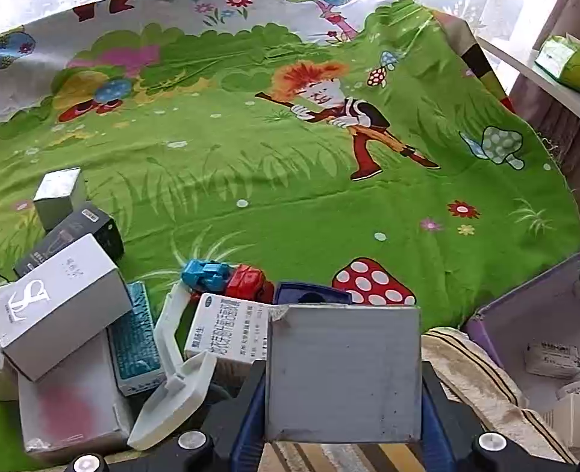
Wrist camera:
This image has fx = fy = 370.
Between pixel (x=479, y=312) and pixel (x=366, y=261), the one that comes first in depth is pixel (x=479, y=312).
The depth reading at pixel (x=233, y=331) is 20.1 cm.
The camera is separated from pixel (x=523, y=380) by 32.6 cm.
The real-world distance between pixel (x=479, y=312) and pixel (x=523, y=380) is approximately 16.3 cm.
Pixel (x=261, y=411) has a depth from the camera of 9.3 cm.
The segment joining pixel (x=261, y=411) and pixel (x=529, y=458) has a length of 7.0 cm.
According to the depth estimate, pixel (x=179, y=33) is 51.4 cm from the camera.
